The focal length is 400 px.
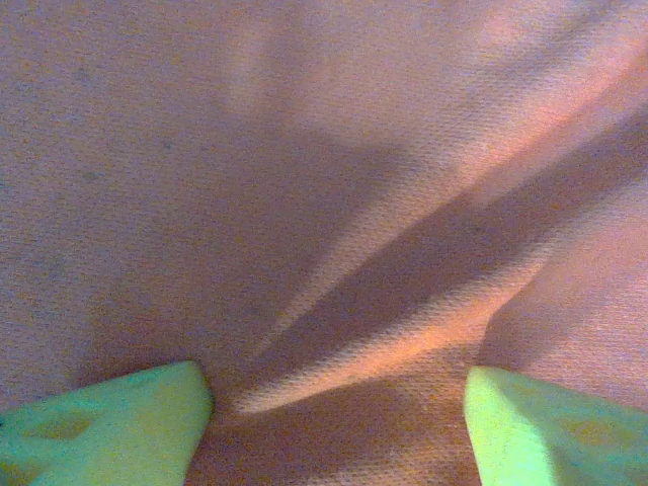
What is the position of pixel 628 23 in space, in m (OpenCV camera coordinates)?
(0.073, -0.052, 0.094)

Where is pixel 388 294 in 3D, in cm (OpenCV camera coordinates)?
(1.5, 1.2, 9.0)

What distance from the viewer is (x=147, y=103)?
8.7cm

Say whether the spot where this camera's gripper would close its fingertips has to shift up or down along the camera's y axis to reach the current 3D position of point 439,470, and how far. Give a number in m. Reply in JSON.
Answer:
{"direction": "down", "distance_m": 0.018}

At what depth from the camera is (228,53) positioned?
3.48 inches

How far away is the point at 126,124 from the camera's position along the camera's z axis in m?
0.09

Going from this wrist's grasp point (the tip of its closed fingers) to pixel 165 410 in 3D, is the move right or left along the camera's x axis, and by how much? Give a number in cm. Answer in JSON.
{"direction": "left", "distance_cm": 3.2}

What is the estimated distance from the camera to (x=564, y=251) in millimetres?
92

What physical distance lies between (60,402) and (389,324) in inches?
2.61

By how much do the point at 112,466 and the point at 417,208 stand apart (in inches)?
2.96

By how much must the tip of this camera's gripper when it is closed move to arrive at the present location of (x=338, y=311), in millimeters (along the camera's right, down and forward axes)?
(2, -19, -4)

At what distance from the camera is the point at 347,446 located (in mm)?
89

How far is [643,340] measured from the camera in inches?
3.67

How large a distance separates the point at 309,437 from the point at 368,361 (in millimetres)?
22

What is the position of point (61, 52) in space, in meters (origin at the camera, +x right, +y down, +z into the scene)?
(-0.058, -0.042, 0.086)

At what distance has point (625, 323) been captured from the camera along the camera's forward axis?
0.09 metres

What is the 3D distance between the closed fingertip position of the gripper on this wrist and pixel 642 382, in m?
0.07

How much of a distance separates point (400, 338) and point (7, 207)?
92mm

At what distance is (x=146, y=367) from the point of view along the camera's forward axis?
0.09m

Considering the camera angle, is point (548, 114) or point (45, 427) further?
point (548, 114)

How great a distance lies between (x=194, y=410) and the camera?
0.09 m

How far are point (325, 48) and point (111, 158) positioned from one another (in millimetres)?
54

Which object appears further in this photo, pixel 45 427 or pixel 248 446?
pixel 248 446

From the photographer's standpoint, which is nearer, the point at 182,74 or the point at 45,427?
the point at 45,427
